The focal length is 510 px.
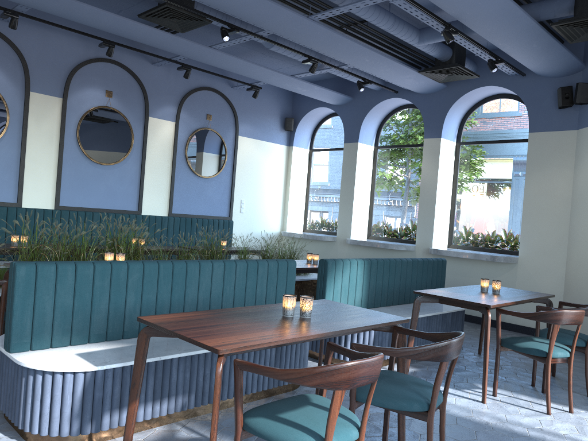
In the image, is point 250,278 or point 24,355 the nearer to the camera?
point 24,355

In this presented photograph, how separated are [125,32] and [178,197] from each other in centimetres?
292

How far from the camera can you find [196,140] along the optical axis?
8547mm

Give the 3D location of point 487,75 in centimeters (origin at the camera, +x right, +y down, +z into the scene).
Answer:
(277, -208, 729)

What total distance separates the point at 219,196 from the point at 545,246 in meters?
5.21

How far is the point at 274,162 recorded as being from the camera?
9851 millimetres

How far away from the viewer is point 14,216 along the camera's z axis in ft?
21.6

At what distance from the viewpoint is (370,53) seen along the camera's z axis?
6.40 metres

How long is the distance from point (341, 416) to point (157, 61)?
684 cm

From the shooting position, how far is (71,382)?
267 cm

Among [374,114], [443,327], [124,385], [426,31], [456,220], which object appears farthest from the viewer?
[374,114]

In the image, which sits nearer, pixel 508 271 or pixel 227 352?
pixel 227 352

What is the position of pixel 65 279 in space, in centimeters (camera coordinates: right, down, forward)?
(-133, 34, 297)

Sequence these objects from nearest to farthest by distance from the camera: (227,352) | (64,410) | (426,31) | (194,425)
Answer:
(227,352) → (64,410) → (194,425) → (426,31)

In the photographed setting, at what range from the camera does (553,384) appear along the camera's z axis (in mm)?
4561

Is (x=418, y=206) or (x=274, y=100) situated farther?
(x=274, y=100)

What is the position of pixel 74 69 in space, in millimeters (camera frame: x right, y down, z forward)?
(-3037, -2097, 7058)

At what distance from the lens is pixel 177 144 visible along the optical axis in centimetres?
827

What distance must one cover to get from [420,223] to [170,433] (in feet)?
18.9

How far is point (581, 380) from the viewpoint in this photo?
15.6 ft

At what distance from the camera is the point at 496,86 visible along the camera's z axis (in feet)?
23.7

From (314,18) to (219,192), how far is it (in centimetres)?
412

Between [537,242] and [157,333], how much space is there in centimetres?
568
